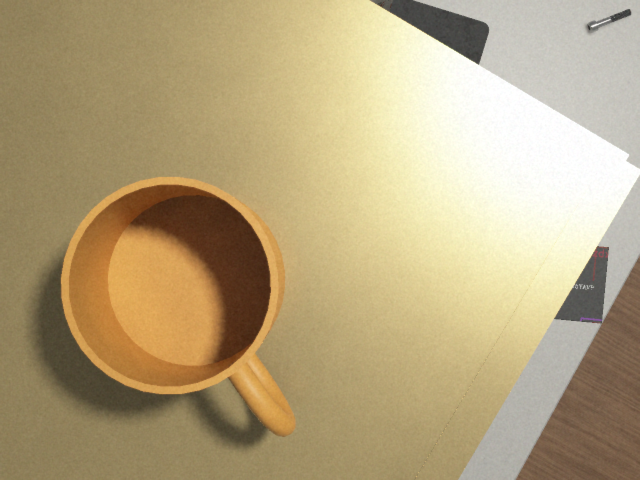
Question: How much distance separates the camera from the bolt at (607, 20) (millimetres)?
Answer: Estimated at 1122 millimeters.

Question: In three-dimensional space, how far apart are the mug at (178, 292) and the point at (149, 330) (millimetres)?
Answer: I'd say 22 millimeters.

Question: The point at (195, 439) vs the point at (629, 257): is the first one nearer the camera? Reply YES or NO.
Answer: YES

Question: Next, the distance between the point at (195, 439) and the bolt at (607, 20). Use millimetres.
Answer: Close to 825 millimeters.

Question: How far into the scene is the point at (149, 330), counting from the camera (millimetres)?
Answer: It's about 469 millimeters away.

